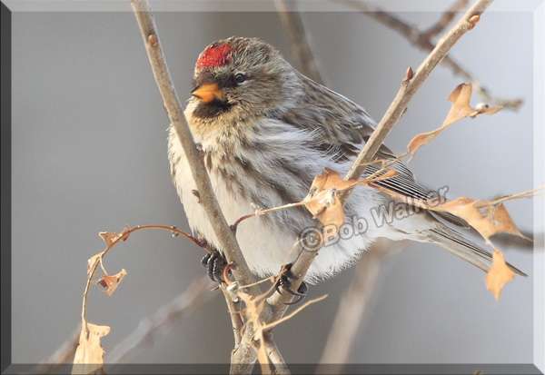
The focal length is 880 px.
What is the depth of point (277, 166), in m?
0.26
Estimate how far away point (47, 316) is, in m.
0.29
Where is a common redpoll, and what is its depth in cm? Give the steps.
Pixel: (286, 160)
Edge pixels: (193, 92), (520, 271)
Size in pixels = √((520 − 193)² + (271 − 92)²) = 373 px
Physical size ≈ 11.5 cm
Depth = focal length × physical size ÷ size in pixels = 880 × 11.5 ÷ 373 = 27.1 cm
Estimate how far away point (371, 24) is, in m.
0.29
